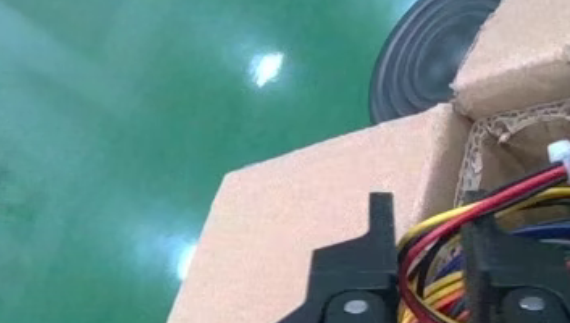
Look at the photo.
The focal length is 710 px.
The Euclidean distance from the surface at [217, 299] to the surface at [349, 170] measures 3 inches.
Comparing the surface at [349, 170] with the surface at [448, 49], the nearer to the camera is the surface at [349, 170].
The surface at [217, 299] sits 10 inches from the camera.
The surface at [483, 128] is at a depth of 8 inches.
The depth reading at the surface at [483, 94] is 8 inches.
